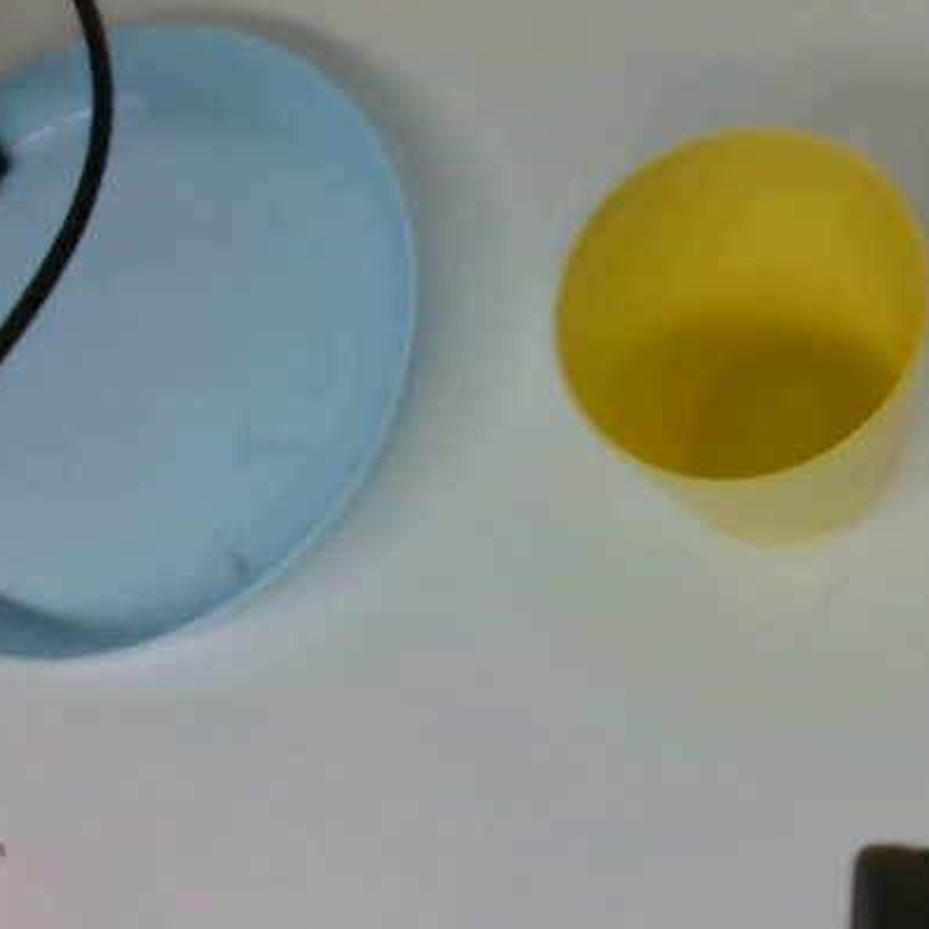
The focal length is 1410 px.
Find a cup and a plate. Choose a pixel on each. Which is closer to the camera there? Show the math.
Cup: at (745, 328), depth ≈ 35.6 cm
Plate: at (134, 354), depth ≈ 41.5 cm
Compare the depths: 35.6 < 41.5
Answer: cup
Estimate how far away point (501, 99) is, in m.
0.405
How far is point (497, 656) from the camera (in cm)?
37.0
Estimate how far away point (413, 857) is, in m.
0.363
